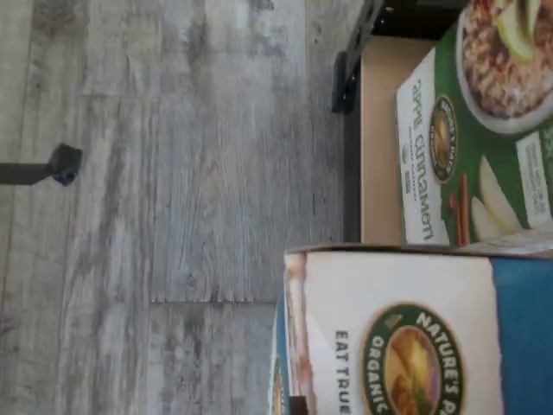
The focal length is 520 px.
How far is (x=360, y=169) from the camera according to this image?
1.271 ft

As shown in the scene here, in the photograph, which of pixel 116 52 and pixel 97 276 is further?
pixel 116 52

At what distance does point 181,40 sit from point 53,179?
0.167 m

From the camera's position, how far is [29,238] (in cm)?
43.2

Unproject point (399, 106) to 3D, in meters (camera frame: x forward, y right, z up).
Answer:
(0.375, 0.083, 0.079)

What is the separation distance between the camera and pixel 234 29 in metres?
0.480

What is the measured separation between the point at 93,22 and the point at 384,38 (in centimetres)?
26.1

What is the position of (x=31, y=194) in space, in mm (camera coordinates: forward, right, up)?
(439, -211, 18)

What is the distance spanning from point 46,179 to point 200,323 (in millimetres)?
178

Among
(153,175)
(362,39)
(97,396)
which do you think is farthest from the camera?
(153,175)

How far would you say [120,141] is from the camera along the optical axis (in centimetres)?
45.2

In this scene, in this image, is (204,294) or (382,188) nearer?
(382,188)

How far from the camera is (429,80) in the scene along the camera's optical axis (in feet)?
1.046

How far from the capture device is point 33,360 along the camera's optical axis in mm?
413

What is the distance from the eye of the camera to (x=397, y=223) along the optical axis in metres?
0.376

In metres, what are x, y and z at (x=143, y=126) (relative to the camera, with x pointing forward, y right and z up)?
(0.456, -0.122, 0.079)

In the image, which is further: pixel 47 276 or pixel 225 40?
pixel 225 40

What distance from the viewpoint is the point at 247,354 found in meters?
0.426

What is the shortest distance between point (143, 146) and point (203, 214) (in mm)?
80

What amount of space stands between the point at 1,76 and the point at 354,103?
1.009 ft

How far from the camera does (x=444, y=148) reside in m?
0.295

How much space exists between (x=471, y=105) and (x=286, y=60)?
0.818ft

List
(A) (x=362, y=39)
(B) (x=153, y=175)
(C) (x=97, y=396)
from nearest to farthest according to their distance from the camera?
1. (A) (x=362, y=39)
2. (C) (x=97, y=396)
3. (B) (x=153, y=175)
